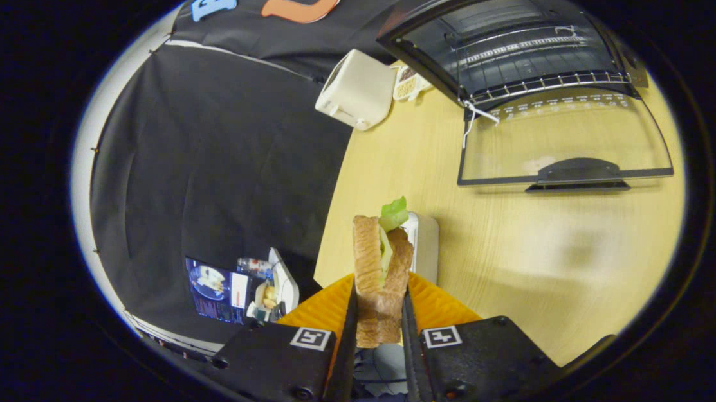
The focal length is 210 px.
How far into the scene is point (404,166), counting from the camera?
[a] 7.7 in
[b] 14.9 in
b

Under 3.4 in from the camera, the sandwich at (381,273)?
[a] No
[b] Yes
a

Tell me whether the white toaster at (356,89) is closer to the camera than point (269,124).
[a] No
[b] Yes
b

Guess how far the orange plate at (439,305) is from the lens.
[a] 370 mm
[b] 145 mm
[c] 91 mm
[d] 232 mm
c

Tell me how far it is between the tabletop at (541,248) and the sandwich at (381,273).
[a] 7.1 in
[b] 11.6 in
a

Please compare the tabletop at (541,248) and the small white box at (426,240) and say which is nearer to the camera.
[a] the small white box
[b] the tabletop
b

